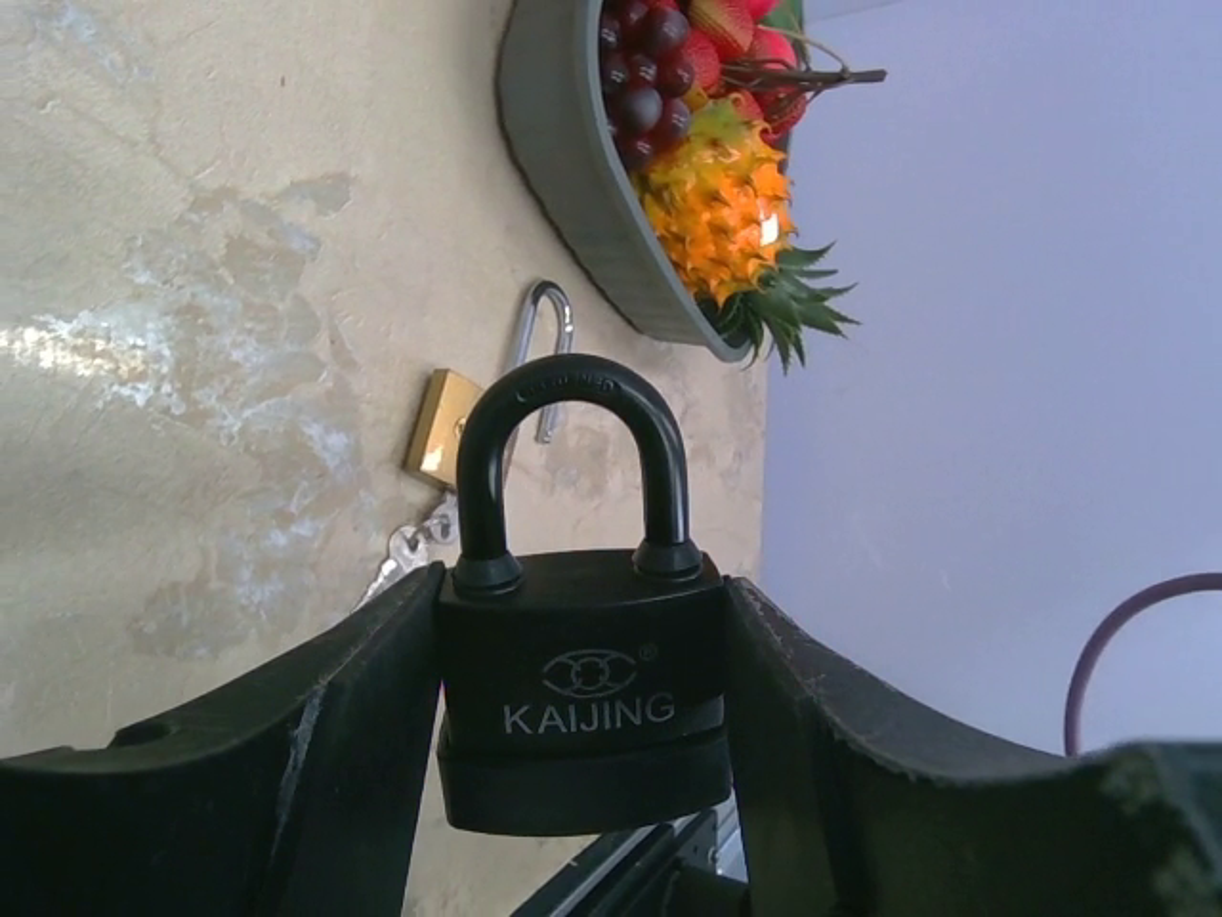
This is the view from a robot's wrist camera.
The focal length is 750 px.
To get to the fruit tray at (548, 85), does the black padlock at (583, 658) need to travel up or down in the frame?
=> Up.
The black padlock at (583, 658) narrower than 9cm?
=> Yes.
What depth direction, closer to the camera or farther from it, takes the black padlock at (583, 658) to the fruit tray at (548, 85)?
=> Farther.
